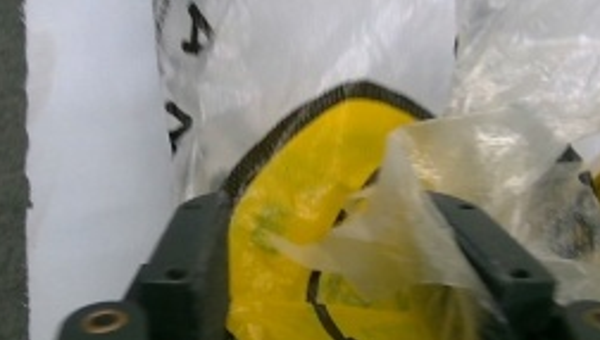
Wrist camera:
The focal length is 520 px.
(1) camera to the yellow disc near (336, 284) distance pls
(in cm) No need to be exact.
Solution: 10 centimeters.
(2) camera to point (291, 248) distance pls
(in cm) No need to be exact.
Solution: 10 centimeters.
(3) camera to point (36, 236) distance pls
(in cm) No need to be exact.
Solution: 14 centimeters.
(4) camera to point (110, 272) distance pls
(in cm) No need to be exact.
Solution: 13 centimeters.
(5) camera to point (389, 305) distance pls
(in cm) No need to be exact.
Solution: 9 centimeters.
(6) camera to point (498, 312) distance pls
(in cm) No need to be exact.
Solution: 7 centimeters.
